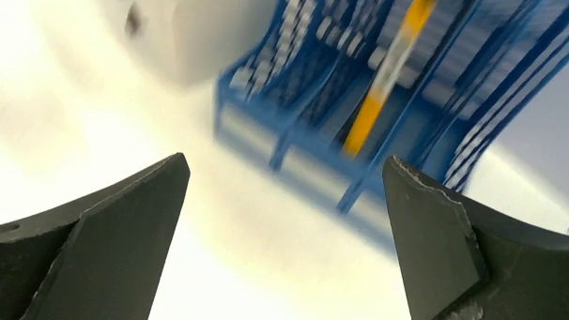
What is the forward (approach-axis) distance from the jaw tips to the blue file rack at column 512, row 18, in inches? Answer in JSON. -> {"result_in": 11.0}
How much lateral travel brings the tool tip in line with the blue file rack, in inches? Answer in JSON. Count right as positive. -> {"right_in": 9.8}
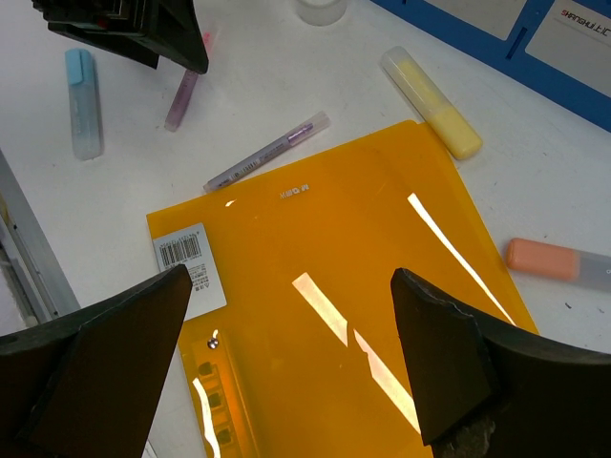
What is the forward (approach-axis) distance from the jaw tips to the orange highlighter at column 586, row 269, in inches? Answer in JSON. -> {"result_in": 2.5}
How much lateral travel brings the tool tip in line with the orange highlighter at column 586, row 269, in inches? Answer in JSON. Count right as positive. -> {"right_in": 7.9}
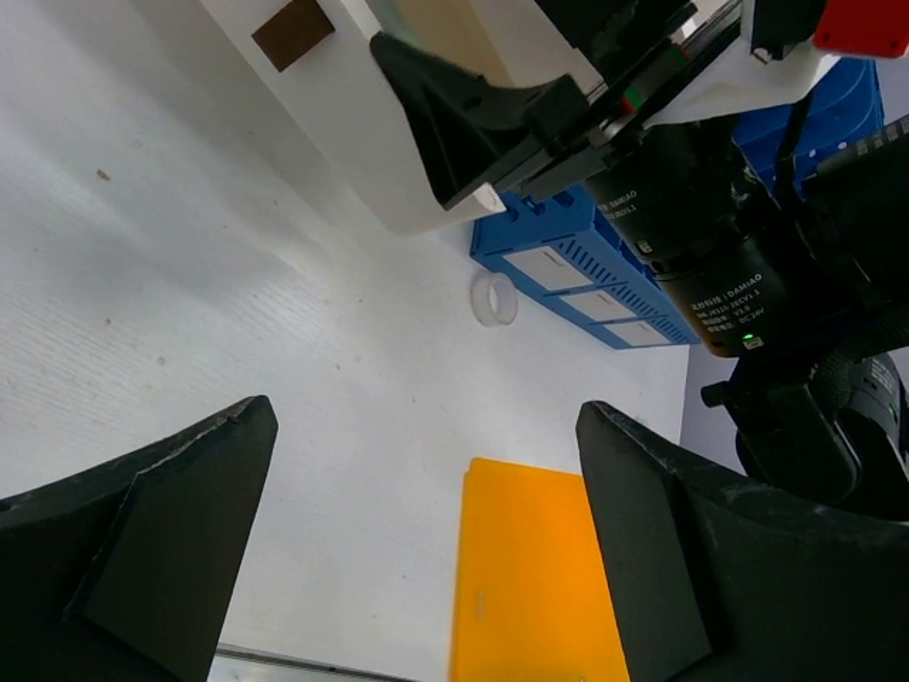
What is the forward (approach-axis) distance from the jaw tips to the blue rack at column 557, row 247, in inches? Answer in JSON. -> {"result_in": 11.6}
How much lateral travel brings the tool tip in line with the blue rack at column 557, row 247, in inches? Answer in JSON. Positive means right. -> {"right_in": 4.0}
